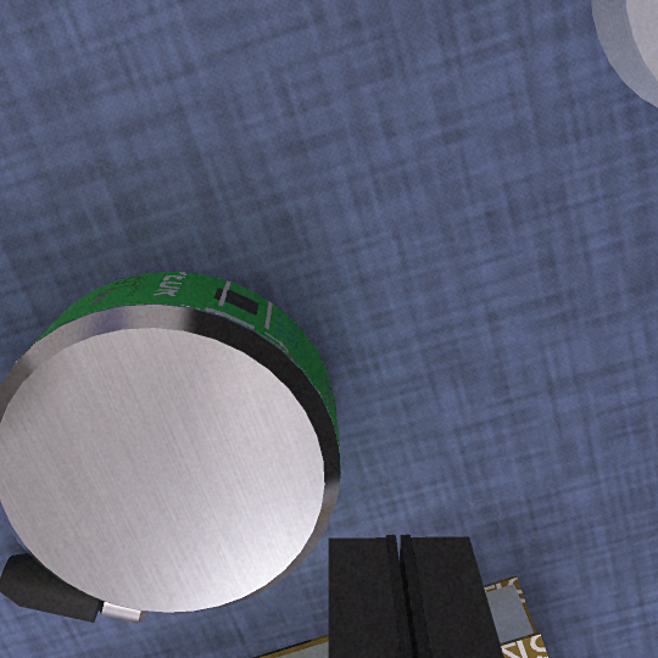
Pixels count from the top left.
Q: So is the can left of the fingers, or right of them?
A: left
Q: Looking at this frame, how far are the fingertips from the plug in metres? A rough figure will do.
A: 0.13
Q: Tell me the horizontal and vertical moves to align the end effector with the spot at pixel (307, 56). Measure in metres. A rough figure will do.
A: 0.02 left, 0.08 up
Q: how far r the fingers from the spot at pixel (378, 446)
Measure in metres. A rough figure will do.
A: 0.09
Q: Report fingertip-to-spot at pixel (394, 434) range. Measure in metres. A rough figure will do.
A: 0.09
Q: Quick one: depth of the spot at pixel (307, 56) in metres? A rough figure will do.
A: 0.17
